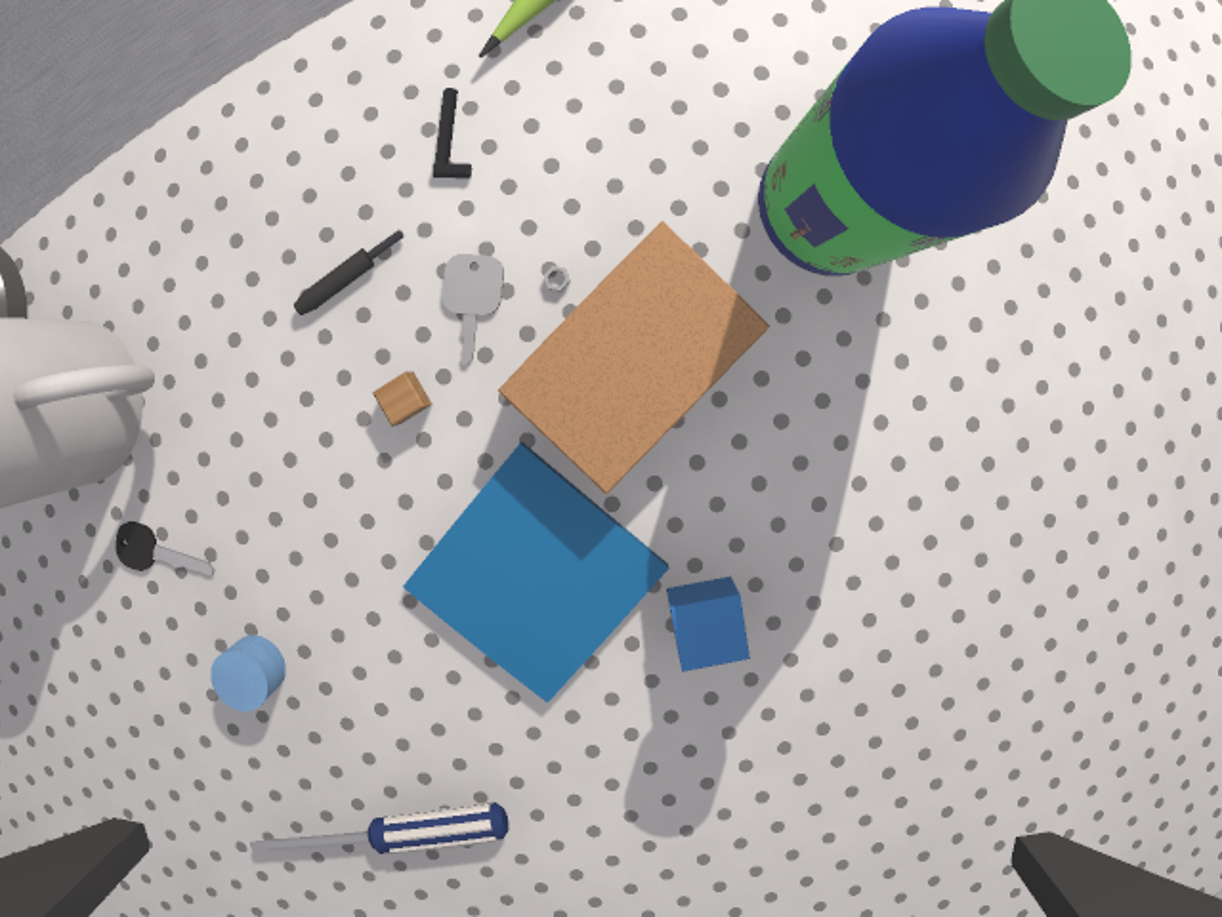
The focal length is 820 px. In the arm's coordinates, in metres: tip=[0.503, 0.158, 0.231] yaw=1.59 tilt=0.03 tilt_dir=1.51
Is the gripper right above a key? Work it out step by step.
Key: at (472, 293)
Going straight down, the gripper lands at: (600, 494)
Offset right in the picture ≈ -0.052 m
Offset up in the picture ≈ 0.086 m
Picture right, in the arm's axes = (cos(yaw), sin(yaw)) = (cos(1.59), sin(1.59)) = (-0.019, 1.000)
Picture up, in the arm's axes = (-sin(yaw), cos(yaw)) = (-1.000, -0.019)
Move = offset right × picture right + offset up × picture up = -0.052 × (-0.019, 1.000) + 0.086 × (-1.000, -0.019) = (-0.085, -0.054) m
Target = tip + move = (0.503, 0.158) + (-0.085, -0.054) = (0.418, 0.104) m
Distance to move = √((-0.085)² + (-0.054)²) = 0.101 m
Lined up (within 0.02 m)? 0.101 ≥ 0.02, so no
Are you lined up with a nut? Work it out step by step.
Nut: at (550, 272)
Going straight down, the gripper lands at: (600, 494)
Offset right in the picture ≈ -0.019 m
Offset up in the picture ≈ 0.093 m
Picture right, in the arm's axes = (cos(yaw), sin(yaw)) = (cos(1.59), sin(1.59)) = (-0.019, 1.000)
Picture up, in the arm's axes = (-sin(yaw), cos(yaw)) = (-1.000, -0.019)
Move = offset right × picture right + offset up × picture up = -0.019 × (-0.019, 1.000) + 0.093 × (-1.000, -0.019) = (-0.093, -0.021) m
Target = tip + move = (0.503, 0.158) + (-0.093, -0.021) = (0.410, 0.137) m
Distance to move = √((-0.093)² + (-0.021)²) = 0.095 m
Lined up (within 0.02 m)? 0.095 ≥ 0.02, so no
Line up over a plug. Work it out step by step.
Plug: at (342, 276)
Going straight down, the gripper lands at: (600, 494)
Offset right in the picture ≈ -0.108 m
Offset up in the picture ≈ 0.095 m
Picture right, in the arm's axes = (cos(yaw), sin(yaw)) = (cos(1.59), sin(1.59)) = (-0.019, 1.000)
Picture up, in the arm's axes = (-sin(yaw), cos(yaw)) = (-1.000, -0.019)
Move = offset right × picture right + offset up × picture up = -0.108 × (-0.019, 1.000) + 0.095 × (-1.000, -0.019) = (-0.093, -0.110) m
Target = tip + move = (0.503, 0.158) + (-0.093, -0.110) = (0.410, 0.048) m
Distance to move = √((-0.093)² + (-0.110)²) = 0.144 m
Lined up before the move (within 0.02 m)? 0.144 ≥ 0.02, so no
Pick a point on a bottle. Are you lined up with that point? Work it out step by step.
Bottle: at (938, 130)
Going straight down, the gripper lands at: (600, 494)
Offset right in the picture ≈ 0.084 m
Offset up in the picture ≈ 0.112 m
Picture right, in the arm's axes = (cos(yaw), sin(yaw)) = (cos(1.59), sin(1.59)) = (-0.019, 1.000)
Picture up, in the arm's axes = (-sin(yaw), cos(yaw)) = (-1.000, -0.019)
Move = offset right × picture right + offset up × picture up = 0.084 × (-0.019, 1.000) + 0.112 × (-1.000, -0.019) = (-0.114, 0.082) m
Target = tip + move = (0.503, 0.158) + (-0.114, 0.082) = (0.389, 0.240) m
Distance to move = √((-0.114)² + 0.082²) = 0.140 m
Lined up (within 0.02 m)? 0.140 ≥ 0.02, so no
